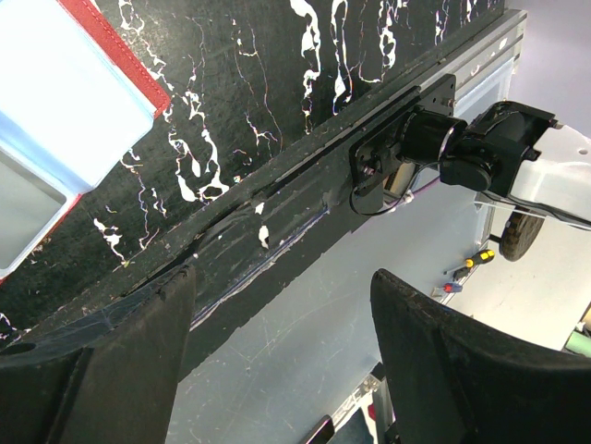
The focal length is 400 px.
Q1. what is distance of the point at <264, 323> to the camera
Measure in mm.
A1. 449 mm.

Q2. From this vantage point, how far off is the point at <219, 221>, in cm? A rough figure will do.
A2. 35 cm.

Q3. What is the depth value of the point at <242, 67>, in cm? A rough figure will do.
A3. 30 cm.

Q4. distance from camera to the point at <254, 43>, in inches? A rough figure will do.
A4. 12 in.

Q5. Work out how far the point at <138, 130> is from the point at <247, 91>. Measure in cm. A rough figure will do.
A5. 9 cm.

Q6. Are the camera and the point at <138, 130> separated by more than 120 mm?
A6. Yep.

